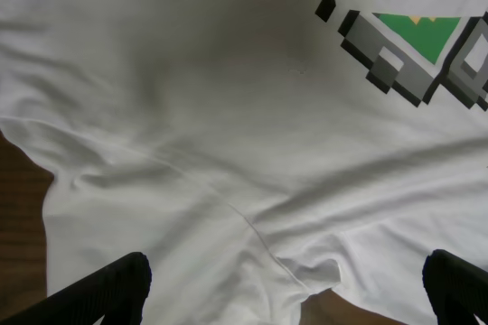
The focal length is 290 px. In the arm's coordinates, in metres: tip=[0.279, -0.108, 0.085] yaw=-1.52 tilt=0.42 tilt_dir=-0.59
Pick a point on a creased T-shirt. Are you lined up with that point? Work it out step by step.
Creased T-shirt: at (288, 143)
Going straight down, the gripper lands at: (247, 197)
Offset right in the picture ≈ 0.026 m
Offset up in the picture ≈ 0.035 m
Picture right, in the arm's axes = (cos(yaw), sin(yaw)) = (cos(-1.52), sin(-1.52)) = (0.051, -0.999)
Picture up, in the arm's axes = (-sin(yaw), cos(yaw)) = (0.999, 0.051)
Move = offset right × picture right + offset up × picture up = 0.026 × (0.051, -0.999) + 0.035 × (0.999, 0.051) = (0.036, -0.024) m
Goal = tip + move = (0.279, -0.108) + (0.036, -0.024) = (0.315, -0.132) m
Length of the move = √(0.036² + (-0.024)²) = 0.043 m
Lined up (within 0.02 m)? 0.043 ≥ 0.02, so no
